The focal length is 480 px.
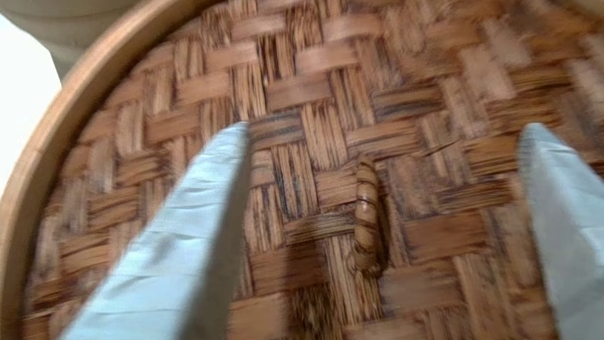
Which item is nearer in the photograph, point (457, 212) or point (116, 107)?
point (457, 212)

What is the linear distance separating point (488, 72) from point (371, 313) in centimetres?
9.9

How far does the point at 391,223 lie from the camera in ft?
0.525

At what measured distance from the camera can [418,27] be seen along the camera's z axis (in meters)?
0.192

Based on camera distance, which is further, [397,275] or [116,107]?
[116,107]

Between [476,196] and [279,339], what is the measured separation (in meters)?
0.080

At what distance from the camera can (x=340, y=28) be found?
0.201 meters

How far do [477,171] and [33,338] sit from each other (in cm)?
16.7

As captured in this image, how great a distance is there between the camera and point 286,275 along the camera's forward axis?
0.165 metres

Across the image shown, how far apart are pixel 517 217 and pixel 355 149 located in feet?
0.197

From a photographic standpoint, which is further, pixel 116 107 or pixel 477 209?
pixel 116 107

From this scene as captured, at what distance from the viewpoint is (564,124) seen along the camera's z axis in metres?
0.162

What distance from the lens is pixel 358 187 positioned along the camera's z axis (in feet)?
0.541

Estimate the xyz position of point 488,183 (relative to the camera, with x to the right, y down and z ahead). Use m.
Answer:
(0.063, 0.005, 0.157)

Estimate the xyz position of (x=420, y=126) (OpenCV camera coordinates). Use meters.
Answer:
(0.044, -0.016, 0.171)

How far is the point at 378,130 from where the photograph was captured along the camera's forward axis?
0.571 ft

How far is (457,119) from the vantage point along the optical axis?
170mm

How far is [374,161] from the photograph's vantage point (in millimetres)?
170

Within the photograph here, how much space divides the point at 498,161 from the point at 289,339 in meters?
0.091

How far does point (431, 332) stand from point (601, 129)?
0.306ft

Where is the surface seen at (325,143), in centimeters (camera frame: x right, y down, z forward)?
(0.9, -1.0, 17.8)
